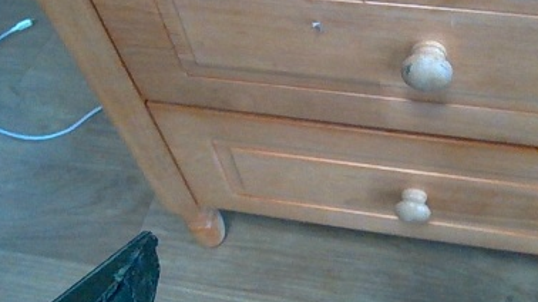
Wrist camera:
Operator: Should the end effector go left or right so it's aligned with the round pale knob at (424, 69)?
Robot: right
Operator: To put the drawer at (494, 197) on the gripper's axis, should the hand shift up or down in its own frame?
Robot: down
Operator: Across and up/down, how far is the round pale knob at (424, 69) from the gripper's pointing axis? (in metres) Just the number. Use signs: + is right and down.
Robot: 0.036, 0.046
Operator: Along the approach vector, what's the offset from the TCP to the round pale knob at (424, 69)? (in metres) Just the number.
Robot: 0.174
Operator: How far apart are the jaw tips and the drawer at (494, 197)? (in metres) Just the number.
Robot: 0.311
